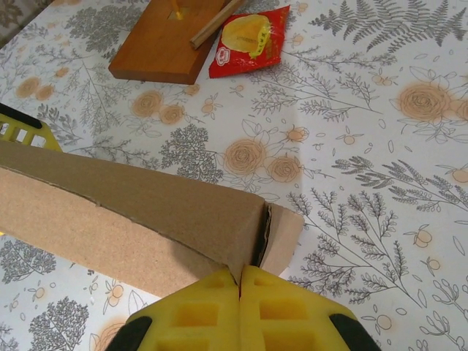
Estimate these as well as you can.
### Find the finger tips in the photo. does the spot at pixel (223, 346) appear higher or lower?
lower

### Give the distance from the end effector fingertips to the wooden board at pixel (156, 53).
33.4 cm

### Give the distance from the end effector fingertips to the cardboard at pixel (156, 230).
3.3 cm

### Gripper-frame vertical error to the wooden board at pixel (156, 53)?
up 6.0 cm

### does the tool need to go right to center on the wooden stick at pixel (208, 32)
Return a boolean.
false

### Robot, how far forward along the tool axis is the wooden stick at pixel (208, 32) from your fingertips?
30.6 cm

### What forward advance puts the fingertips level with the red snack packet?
29.7 cm

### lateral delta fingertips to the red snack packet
right 2.0 cm

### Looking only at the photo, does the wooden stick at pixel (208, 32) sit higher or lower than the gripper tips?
higher

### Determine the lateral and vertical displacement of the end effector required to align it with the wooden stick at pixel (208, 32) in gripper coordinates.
left 3.1 cm, up 8.3 cm

